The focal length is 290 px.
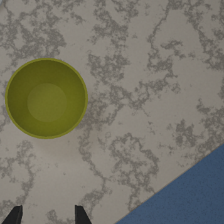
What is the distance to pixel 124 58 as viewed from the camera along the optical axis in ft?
1.326

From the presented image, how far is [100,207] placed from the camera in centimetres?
36.8

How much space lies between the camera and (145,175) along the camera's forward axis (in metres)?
0.386

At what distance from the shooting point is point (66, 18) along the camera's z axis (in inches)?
15.58

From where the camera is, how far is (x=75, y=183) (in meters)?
0.366

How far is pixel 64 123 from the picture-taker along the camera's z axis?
360 millimetres

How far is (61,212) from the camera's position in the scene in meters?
0.357

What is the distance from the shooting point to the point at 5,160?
351mm
